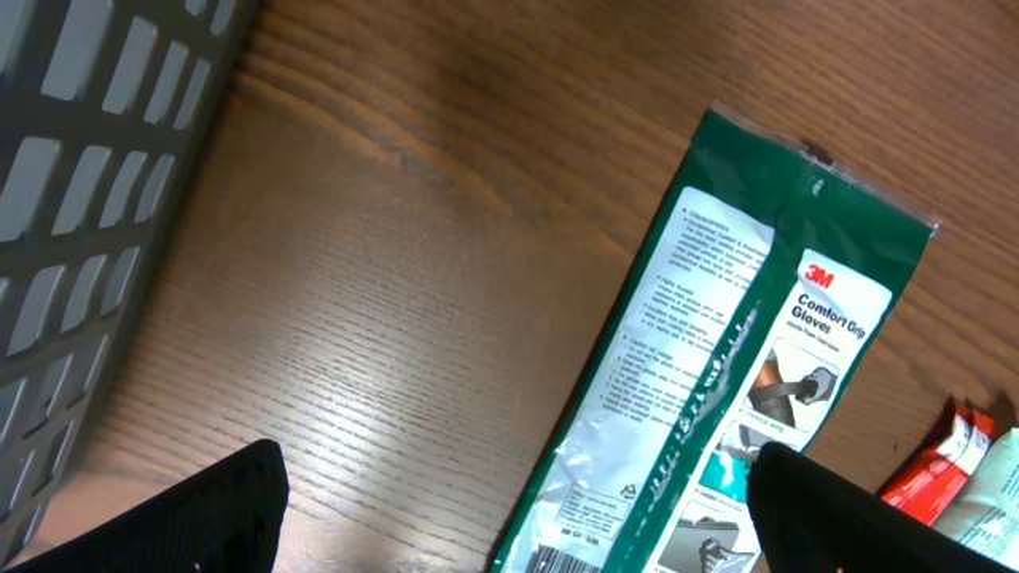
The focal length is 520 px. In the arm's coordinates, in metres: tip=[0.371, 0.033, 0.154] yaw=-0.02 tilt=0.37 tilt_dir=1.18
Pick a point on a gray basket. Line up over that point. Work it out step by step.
Gray basket: pixel (115, 64)
Spot straight below the gripper: (465, 320)
Error right in the image ≈ -0.097 m
Error up in the image ≈ 0.087 m
Image right, in the arm's axes = (cos(yaw), sin(yaw)) = (cos(-0.02), sin(-0.02)) = (1.000, -0.020)
Image up, in the arm's axes = (-sin(yaw), cos(yaw)) = (0.020, 1.000)
Move = error right · image right + error up · image up = -0.097 · (1.000, -0.020) + 0.087 · (0.020, 1.000) = (-0.095, 0.089) m
Goal = tip + move = (0.371, 0.033) + (-0.095, 0.089) = (0.276, 0.122) m
Length of the move = √((-0.095)² + 0.089²) = 0.130 m
Already lined up (within 0.02 m)? 0.130 ≥ 0.02, so no
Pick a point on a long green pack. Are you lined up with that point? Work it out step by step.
Long green pack: pixel (780, 252)
Spot straight below the gripper: (465, 320)
Error right in the image ≈ 0.153 m
Error up in the image ≈ 0.035 m
Image right, in the arm's axes = (cos(yaw), sin(yaw)) = (cos(-0.02), sin(-0.02)) = (1.000, -0.020)
Image up, in the arm's axes = (-sin(yaw), cos(yaw)) = (0.020, 1.000)
Move = error right · image right + error up · image up = 0.153 · (1.000, -0.020) + 0.035 · (0.020, 1.000) = (0.154, 0.032) m
Goal = tip + move = (0.371, 0.033) + (0.154, 0.032) = (0.525, 0.065) m
Length of the move = √(0.154² + 0.032²) = 0.157 m
Lined up (within 0.02 m)? 0.157 ≥ 0.02, so no
